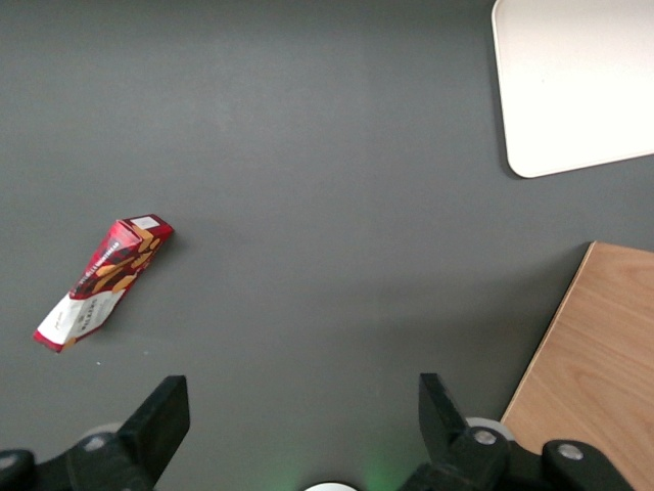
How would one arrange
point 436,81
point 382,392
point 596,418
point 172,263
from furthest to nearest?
point 382,392, point 172,263, point 436,81, point 596,418

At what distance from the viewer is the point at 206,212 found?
61.2 cm

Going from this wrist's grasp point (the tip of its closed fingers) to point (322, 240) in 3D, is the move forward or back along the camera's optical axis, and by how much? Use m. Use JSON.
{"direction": "forward", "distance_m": 0.458}

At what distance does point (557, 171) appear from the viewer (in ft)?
1.98

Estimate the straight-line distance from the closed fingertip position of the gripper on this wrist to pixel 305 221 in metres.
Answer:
0.46

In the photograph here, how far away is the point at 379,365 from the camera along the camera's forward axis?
26.06 inches

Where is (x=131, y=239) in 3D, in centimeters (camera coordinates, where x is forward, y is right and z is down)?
(51.4, -25.9, -1.4)

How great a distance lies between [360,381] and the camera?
2.187 feet

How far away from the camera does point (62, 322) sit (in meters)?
0.53

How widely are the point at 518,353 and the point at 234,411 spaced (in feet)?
1.61

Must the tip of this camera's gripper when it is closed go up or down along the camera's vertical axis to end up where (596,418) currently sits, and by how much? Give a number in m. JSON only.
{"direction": "down", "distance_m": 0.162}

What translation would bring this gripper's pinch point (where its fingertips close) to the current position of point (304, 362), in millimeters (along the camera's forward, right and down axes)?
(496, -31, 133)

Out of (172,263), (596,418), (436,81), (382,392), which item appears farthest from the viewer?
(382,392)

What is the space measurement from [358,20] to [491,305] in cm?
47.9

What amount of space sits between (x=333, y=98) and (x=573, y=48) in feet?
1.16

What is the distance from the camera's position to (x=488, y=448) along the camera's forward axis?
0.10m

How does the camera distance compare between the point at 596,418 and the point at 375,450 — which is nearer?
the point at 596,418

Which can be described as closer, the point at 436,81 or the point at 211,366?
the point at 436,81

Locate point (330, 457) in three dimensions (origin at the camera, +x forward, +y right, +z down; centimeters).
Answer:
(69.4, 0.1, 36.3)

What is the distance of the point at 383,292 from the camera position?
2.093 feet

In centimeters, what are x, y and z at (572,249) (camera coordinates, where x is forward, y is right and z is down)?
(62.7, 38.6, -0.3)

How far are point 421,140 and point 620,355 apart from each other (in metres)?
0.39

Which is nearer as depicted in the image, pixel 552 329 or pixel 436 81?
pixel 436 81

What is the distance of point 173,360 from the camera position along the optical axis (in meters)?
0.66

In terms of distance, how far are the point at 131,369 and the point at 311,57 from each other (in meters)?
0.57

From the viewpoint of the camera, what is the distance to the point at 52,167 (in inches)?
23.48

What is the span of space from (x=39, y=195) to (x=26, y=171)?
4.0 cm
